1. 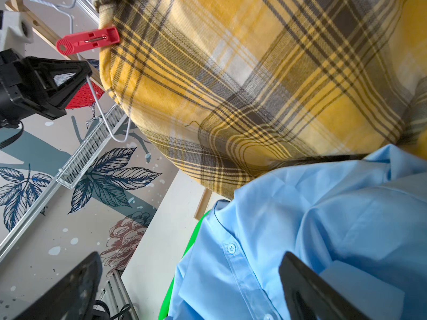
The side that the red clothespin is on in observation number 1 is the left.
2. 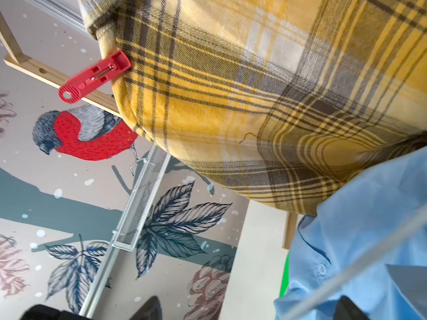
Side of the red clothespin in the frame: left.
